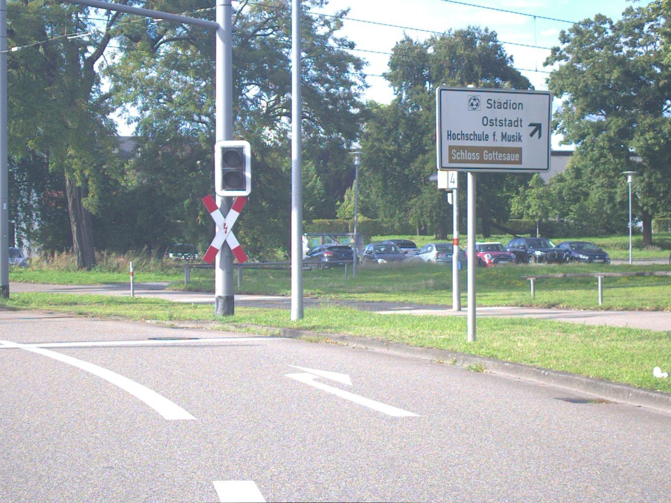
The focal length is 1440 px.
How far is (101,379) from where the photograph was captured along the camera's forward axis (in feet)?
49.3

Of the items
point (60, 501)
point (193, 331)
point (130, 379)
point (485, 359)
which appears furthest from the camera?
point (193, 331)

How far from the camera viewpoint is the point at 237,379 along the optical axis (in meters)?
15.2

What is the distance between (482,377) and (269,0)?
39.6m

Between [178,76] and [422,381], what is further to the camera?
[178,76]

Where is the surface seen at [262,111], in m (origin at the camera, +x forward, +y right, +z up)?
(50.93, -2.58, 4.94)

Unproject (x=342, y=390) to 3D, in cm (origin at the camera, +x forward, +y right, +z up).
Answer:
(1424, 7, -136)

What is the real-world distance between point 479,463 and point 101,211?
39.2 m

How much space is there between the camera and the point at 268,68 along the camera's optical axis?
5179 cm

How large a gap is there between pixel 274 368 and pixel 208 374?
1.03 metres

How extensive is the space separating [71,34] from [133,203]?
52.0 feet

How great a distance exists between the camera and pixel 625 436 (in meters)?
11.2

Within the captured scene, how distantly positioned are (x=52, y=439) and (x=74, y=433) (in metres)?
0.31

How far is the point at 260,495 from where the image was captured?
8306 millimetres

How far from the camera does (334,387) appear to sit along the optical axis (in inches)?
573

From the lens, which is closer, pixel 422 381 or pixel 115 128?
pixel 422 381

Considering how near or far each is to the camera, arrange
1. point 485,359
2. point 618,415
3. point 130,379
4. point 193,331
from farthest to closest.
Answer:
point 193,331 → point 485,359 → point 130,379 → point 618,415

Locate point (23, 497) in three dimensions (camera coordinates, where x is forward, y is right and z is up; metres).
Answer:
(8.13, -1.77, -1.39)

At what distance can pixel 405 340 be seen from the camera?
19572mm

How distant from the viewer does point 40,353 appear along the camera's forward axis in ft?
60.2

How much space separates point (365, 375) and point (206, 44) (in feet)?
117

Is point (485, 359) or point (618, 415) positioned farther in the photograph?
point (485, 359)

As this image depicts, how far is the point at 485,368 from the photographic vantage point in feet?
54.2
